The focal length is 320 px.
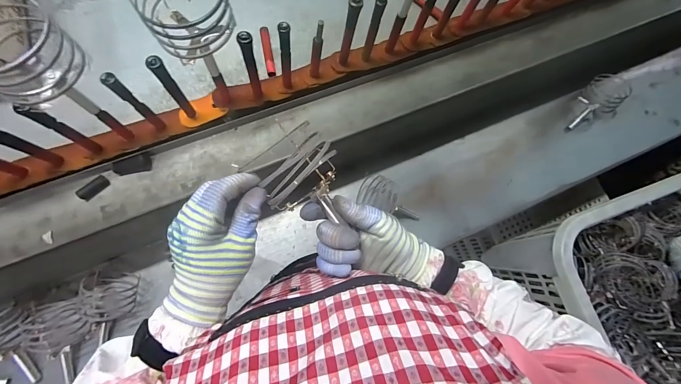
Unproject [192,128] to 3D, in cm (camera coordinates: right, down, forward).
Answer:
(-24.8, -10.7, 53.7)

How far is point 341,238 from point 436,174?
1.676ft

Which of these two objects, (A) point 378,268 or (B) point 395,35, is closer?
(A) point 378,268

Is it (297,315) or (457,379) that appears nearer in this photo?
(457,379)

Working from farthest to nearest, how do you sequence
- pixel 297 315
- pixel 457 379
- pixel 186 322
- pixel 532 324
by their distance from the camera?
pixel 532 324 > pixel 186 322 > pixel 297 315 > pixel 457 379

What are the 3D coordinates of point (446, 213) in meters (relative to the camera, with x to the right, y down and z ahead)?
(0.255, 0.051, 0.770)

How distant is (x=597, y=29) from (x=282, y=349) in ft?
3.071

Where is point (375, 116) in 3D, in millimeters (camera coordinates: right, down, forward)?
(66, -142, 601)

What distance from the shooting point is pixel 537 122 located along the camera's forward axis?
0.818 m

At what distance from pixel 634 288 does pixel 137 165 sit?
98.4 centimetres

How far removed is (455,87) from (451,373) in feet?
1.789

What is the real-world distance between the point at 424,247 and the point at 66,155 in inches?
21.49

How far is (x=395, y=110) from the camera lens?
607mm

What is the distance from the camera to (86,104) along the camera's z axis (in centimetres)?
41.0

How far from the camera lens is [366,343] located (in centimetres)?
23.3

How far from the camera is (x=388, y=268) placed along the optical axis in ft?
1.222

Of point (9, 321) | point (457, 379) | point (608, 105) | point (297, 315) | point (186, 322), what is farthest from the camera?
point (608, 105)

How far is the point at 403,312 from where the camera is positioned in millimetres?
252

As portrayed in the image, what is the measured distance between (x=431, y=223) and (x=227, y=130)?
49.1cm

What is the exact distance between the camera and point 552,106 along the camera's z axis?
821mm

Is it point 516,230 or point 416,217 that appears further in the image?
point 516,230

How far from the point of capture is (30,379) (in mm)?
574

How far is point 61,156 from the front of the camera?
19.11 inches
